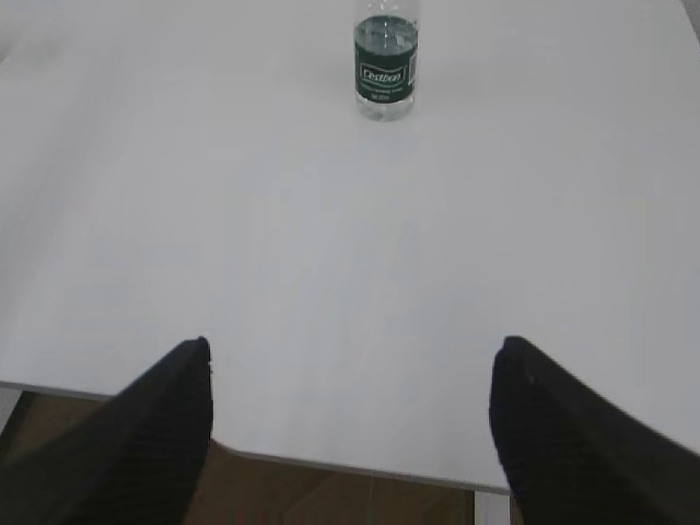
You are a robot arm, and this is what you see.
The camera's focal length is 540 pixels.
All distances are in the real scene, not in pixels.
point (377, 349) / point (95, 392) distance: 7.8 inches
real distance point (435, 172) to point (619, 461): 17.0 inches
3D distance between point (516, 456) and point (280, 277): 13.3 inches
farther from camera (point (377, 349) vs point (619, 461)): point (377, 349)
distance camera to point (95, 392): 14.7 inches
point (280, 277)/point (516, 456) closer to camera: point (516, 456)
